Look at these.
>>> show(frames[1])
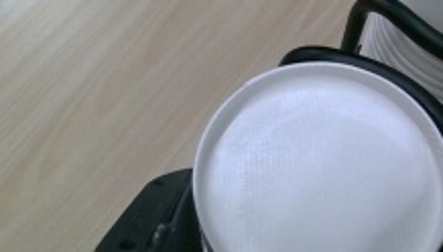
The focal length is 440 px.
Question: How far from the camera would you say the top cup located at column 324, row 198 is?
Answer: 3.3 inches.

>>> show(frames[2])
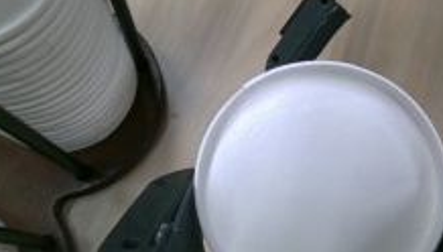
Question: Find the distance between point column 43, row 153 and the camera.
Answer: 7.1 inches.

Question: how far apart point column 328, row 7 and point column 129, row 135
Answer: 4.9 inches.

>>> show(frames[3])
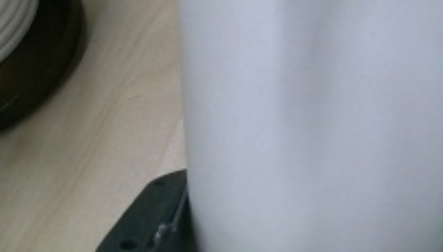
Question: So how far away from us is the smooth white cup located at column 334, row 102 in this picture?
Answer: 2.5 inches.

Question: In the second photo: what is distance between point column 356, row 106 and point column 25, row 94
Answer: 5.0 inches.

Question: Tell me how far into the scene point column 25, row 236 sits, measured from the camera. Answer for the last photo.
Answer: 6.6 inches.

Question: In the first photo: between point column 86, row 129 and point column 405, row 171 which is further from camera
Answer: Point column 86, row 129.

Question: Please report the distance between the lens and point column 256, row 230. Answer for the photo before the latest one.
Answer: 3.5 inches.

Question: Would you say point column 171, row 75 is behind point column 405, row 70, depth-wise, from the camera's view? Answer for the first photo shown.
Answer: Yep.

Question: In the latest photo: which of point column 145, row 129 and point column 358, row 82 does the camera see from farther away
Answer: Point column 145, row 129.

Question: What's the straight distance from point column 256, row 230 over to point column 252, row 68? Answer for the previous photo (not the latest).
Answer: 7.0 inches.

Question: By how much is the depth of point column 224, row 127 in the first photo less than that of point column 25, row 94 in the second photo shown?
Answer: 3.1 inches.

